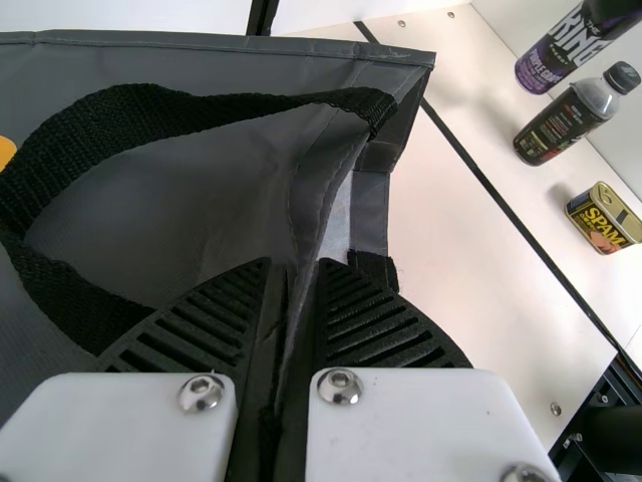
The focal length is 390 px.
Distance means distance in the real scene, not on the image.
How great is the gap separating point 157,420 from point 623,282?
68.2 centimetres

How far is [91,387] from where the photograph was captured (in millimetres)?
72

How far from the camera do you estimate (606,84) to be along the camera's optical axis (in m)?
0.502

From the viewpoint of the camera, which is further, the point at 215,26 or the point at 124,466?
the point at 215,26

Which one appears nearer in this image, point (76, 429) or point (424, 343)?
point (76, 429)

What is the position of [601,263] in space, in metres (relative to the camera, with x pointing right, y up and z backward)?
(0.406, -0.042, -0.561)

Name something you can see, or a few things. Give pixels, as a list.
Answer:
- black handle (151,114)

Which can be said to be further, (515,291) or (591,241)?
(591,241)

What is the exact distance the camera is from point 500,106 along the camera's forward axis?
64.1 cm

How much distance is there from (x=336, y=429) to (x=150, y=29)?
0.472m

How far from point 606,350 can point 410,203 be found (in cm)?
31.5

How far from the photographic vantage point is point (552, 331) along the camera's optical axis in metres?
0.475

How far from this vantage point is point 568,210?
0.578m

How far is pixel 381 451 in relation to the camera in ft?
0.201

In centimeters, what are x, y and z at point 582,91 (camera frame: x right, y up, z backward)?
(34.4, 18.8, -50.9)

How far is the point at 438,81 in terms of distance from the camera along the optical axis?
61.2 centimetres

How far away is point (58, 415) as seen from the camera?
67 mm

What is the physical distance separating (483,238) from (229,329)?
469mm
